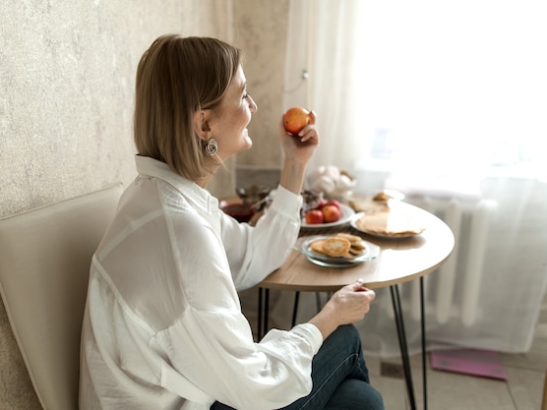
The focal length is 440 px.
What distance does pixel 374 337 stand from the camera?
209cm

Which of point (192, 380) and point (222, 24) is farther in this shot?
point (222, 24)

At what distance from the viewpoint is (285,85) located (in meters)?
1.95

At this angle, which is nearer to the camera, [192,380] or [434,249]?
[192,380]

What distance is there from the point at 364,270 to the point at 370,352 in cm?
107

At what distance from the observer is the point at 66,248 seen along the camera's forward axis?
894 mm

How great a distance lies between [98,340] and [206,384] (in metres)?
0.21

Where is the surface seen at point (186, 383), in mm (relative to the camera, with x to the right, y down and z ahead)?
(-156, 321, 792)

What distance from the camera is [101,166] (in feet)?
3.98

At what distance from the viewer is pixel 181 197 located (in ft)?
2.85

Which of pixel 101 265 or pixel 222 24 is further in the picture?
pixel 222 24

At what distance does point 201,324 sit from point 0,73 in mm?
604

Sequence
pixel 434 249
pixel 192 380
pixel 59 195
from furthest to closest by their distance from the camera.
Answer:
pixel 434 249 → pixel 59 195 → pixel 192 380

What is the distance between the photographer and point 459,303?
1978mm

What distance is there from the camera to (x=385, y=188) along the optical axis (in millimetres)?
1938

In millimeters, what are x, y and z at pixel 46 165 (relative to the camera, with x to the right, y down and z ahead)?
(-498, -87, 964)

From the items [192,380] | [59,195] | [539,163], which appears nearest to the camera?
[192,380]

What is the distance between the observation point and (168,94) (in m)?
0.86

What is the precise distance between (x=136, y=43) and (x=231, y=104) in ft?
2.02

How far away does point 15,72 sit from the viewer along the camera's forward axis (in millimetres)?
864

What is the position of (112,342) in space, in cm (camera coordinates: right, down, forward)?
(-29, 25, 79)

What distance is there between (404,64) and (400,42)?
0.09 metres

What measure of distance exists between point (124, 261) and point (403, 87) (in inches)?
57.5
